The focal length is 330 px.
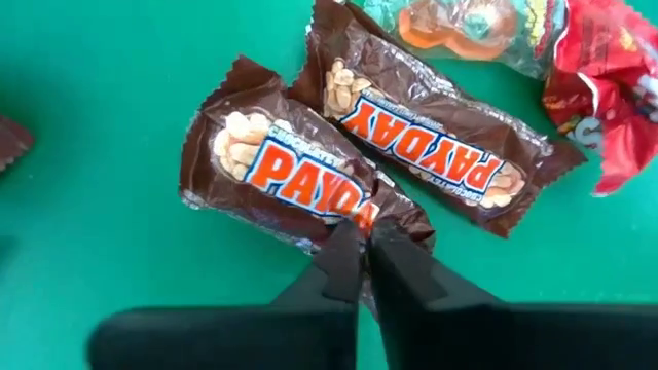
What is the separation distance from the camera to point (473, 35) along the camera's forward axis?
0.121m

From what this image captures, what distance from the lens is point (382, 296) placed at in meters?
0.084

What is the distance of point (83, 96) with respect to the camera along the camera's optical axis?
11.1 centimetres

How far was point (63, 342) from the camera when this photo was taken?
113 mm

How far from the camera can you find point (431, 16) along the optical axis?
122 millimetres

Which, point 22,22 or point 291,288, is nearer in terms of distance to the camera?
point 291,288

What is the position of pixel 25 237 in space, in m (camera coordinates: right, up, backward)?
(-0.100, -0.018, -0.110)

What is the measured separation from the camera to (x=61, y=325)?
0.113 meters

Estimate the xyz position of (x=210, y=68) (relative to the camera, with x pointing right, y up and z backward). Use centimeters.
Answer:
(-4.1, 4.0, -11.7)

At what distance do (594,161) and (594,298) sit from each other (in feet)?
0.192

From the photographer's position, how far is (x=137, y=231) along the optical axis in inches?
4.53

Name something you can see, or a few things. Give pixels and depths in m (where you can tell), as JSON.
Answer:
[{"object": "clear-wrapped sweet", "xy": [451, 25]}, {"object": "red packet", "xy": [607, 93], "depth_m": 0.111}]

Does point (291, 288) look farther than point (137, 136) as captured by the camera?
No

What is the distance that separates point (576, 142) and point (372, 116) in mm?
88

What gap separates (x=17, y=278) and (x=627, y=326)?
0.505 feet

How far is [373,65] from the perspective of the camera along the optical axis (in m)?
0.103

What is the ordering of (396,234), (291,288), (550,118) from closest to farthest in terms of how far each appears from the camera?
(291,288) < (396,234) < (550,118)
